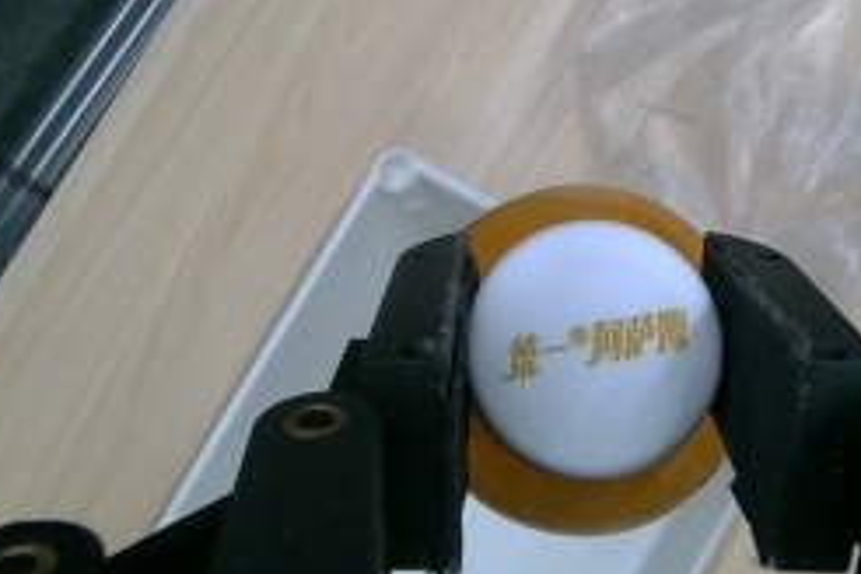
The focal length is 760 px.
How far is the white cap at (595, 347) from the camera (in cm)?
9.2
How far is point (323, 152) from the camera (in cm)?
42.9
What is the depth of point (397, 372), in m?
0.075
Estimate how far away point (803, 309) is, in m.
0.083
